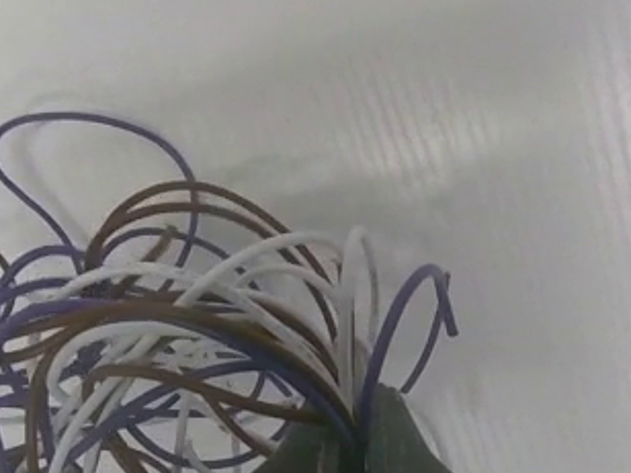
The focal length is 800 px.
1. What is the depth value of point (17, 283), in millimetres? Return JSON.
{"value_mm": 230}
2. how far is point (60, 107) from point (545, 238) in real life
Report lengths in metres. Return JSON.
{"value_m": 0.136}
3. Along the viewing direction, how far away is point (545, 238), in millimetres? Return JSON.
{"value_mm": 197}
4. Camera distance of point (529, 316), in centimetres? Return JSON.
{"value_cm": 19.9}
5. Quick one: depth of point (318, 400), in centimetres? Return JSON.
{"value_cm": 13.5}
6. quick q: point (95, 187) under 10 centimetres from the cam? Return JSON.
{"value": false}
